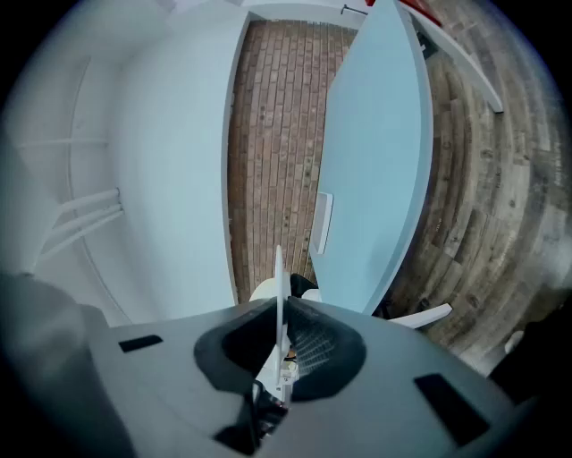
Q1. I need the actual distance from the point located at (278, 278) to the point at (186, 188), not the on-screen one. Give it in cm. Digits only.
A1. 111.8

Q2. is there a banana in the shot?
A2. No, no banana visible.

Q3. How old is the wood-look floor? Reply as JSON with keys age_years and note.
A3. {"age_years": null, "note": "can't tell the floor's age from a photo"}

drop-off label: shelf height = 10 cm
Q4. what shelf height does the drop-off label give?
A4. 10 cm

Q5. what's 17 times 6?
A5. 102

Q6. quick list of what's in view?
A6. Gripper, brick-patterned surface, pale blue panels, wood-look floor, white bars

Q7. If you measured straight from the point at (327, 159) to the point at (203, 153) with a ruler, what would you get? Give it in cm. Digits only.
A7. 82.5

Q8. how far is it the point at (327, 257) to the point at (294, 283)
Give it in cm. Digits only.
A8. 50.2

